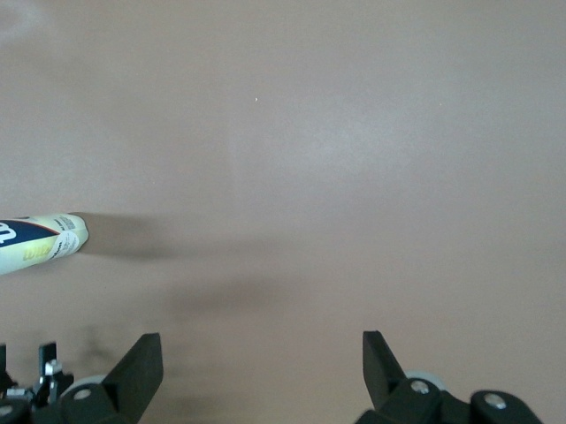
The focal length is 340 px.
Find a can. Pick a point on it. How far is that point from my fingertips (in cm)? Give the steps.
Where the fingertips would meet: pixel (262, 337), depth ~ 16.4 cm
Can: pixel (32, 240), depth ~ 48.1 cm
Forward = object depth - fingertip depth = 48.1 - 16.4 = 31.7 cm
Right of the fingertips ~ -34.8 cm
Down from the fingertips ~ -2.1 cm
Straight-line distance = sqrt(forward**2 + right**2 + down**2) = sqrt(31.7**2 + (-34.8)**2 + (-2.1)**2) = 47.1 cm
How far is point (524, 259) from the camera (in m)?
0.602
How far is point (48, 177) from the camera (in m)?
0.603
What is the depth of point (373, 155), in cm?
59.1
